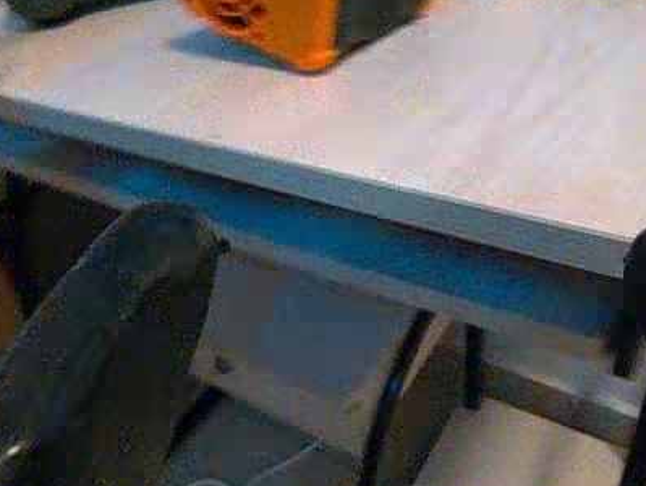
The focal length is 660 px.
Q1. How far from the camera would you say pixel 607,196 is? Answer in centimeters. Tell me briefly.
A1. The image puts pixel 607,196 at a depth of 18.7 centimetres.

Q2. How long would a straight line from pixel 140,323 to pixel 607,196 be? Answer in centimeters. Tell me briefly.
A2. Going straight from pixel 140,323 to pixel 607,196 covers 15.7 centimetres.

Q3. How distant is pixel 193,232 from pixel 486,303? Answer in centimeters. Tell me briefly.
A3. The distance from pixel 486,303 to pixel 193,232 is 17.6 centimetres.

Q4. How far do you reckon pixel 348,117 is from pixel 460,46? Answer in centimeters. Use a full sentence.
A4. Measured point to point, pixel 348,117 and pixel 460,46 are 8.2 centimetres apart.

Q5. Need depth of pixel 348,117 from the camera. Answer in centimeters. Tell me briefly.
A5. Pixel 348,117 is at a depth of 24.4 centimetres.

Q6. As seen in the photo, which lies farther from the camera: pixel 556,256 or pixel 460,46? Use a full sentence.
A6. Between pixel 556,256 and pixel 460,46, the one lying at greater depth is pixel 460,46.

Q7. Guess how far pixel 486,303 is from the lens. Answer in centimeters. Tell me briefly.
A7. The z-distance from the camera to pixel 486,303 is 24.7 centimetres.

Q8. I'd like the distance from the camera to pixel 140,323. Answer in centimeters. Tell me briefly.
A8. Pixel 140,323 is at a depth of 7.1 centimetres.

